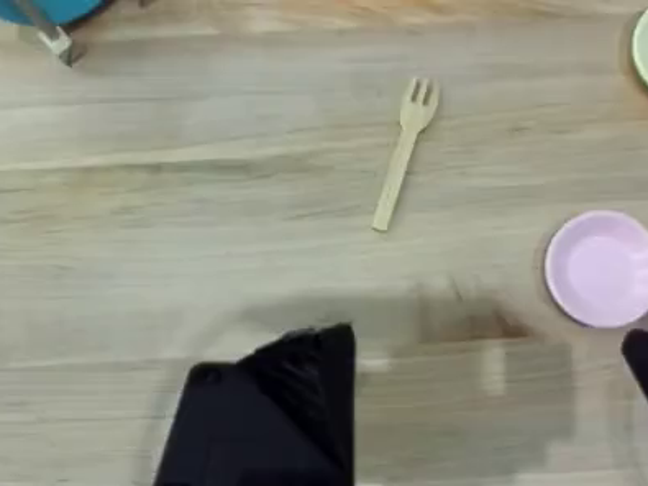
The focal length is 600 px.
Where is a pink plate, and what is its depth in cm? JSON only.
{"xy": [606, 266], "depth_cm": 40.5}
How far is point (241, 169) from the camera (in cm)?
41.8
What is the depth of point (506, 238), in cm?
41.3
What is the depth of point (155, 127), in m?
0.421
